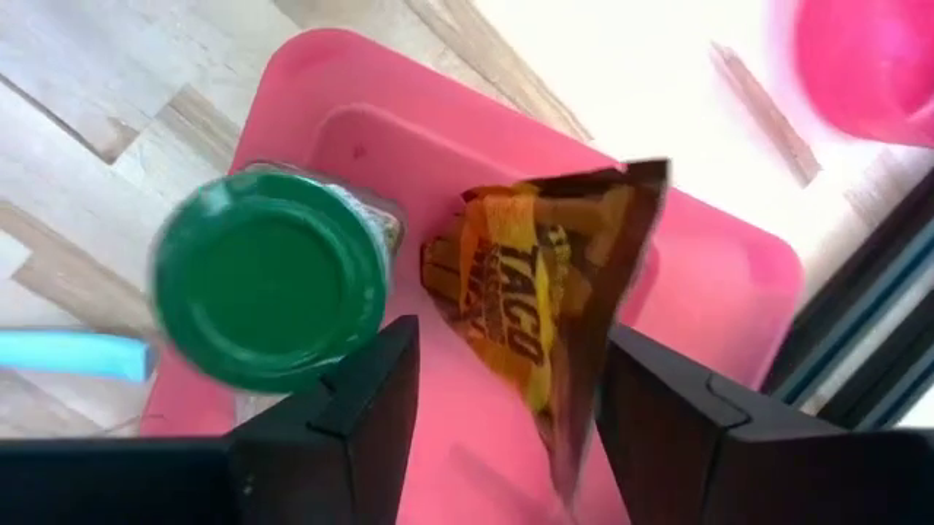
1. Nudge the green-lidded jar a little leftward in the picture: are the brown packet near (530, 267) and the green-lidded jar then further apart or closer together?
further apart
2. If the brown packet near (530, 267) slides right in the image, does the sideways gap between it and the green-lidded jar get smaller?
no
